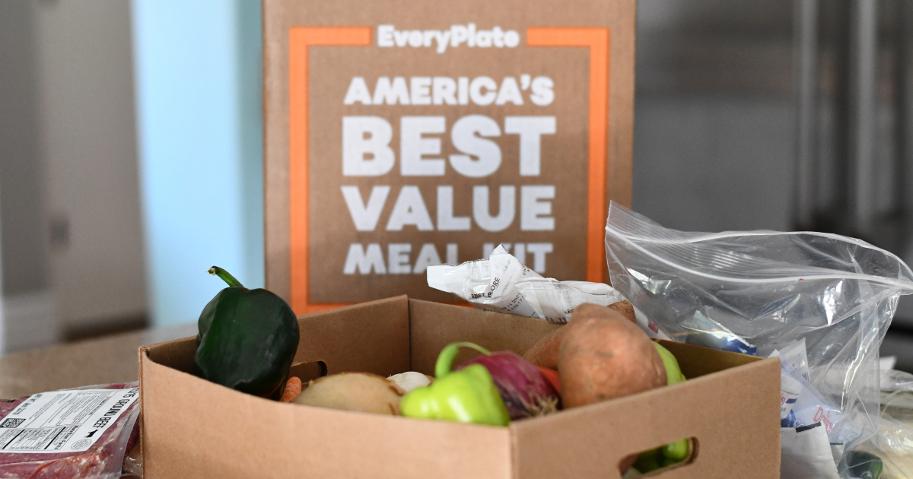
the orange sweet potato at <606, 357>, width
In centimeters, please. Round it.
Approximately 8 cm
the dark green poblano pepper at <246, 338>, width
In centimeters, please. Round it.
Approximately 9 cm
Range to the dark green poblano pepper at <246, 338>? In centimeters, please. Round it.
Approximately 83 cm
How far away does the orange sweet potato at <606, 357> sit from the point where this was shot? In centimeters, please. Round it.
Approximately 74 cm
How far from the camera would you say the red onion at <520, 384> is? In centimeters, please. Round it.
Approximately 74 cm
